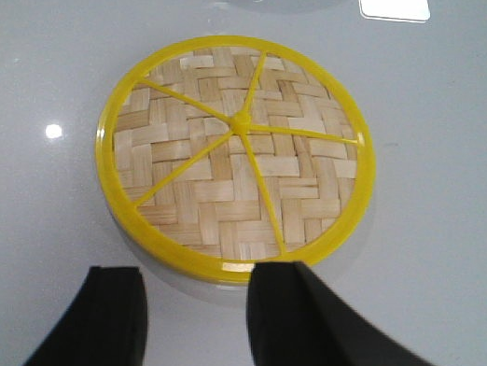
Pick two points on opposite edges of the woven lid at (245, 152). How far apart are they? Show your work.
True span: about 21.8 cm
Endpoints: (105, 192), (362, 120)
Apparent span = sqrt((362 - 105)^2 + (192 - 120)^2) = 267 px
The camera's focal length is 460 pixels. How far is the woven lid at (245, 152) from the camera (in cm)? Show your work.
Depth = focal length * true span / apparent span = 460 * 21.8 / 267 = 37.6 cm
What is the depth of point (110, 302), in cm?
9.3
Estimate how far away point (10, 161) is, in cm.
36.9
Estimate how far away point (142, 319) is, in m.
0.102
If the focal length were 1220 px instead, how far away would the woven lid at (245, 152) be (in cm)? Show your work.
Depth = focal length * true span / apparent span = 1220 * 21.8 / 267 = 99.6 cm
